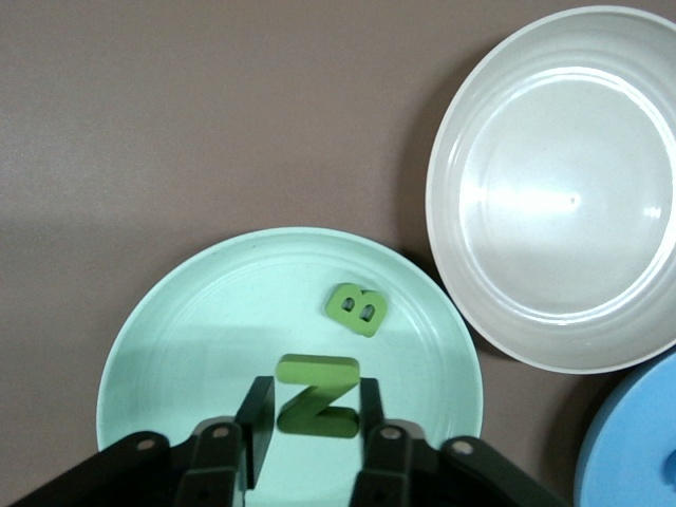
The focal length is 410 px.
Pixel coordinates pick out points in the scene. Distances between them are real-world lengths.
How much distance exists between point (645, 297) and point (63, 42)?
1.158 feet

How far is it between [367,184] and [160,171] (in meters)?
0.112

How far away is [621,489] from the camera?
0.258 meters

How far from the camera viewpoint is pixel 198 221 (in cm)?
22.1

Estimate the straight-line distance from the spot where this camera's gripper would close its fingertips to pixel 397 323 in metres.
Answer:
0.081

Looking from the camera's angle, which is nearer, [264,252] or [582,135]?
[264,252]

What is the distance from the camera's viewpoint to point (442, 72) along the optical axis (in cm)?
23.0

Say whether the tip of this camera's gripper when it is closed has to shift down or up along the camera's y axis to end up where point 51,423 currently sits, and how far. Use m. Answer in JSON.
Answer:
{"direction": "down", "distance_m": 0.028}

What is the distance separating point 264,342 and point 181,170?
0.338 ft

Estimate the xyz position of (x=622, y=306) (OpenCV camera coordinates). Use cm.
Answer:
(17.1, 3.0, 24.7)

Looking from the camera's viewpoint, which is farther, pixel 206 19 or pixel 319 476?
pixel 319 476

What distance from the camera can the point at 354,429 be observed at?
149 mm

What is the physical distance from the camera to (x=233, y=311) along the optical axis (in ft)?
0.725

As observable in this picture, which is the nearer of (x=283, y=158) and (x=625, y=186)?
(x=283, y=158)

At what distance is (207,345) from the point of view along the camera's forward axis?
22.1 cm

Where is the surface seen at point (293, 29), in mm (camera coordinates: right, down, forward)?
(-26, -123, 218)

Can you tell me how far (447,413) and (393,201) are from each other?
0.406 feet

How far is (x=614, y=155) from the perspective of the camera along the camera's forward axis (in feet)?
0.791

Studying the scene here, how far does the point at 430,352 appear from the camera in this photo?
0.750 ft

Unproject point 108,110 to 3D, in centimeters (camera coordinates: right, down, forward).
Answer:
(-12.1, -7.6, 21.0)

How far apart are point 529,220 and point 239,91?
0.179m

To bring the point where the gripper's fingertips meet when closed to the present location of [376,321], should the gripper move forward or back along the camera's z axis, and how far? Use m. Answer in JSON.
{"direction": "forward", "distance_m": 0.059}

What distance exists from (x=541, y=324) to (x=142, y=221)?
23.2 centimetres

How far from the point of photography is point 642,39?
0.222 meters

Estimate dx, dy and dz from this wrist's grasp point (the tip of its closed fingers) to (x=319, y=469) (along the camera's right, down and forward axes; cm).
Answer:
(-0.2, 6.1, 7.3)
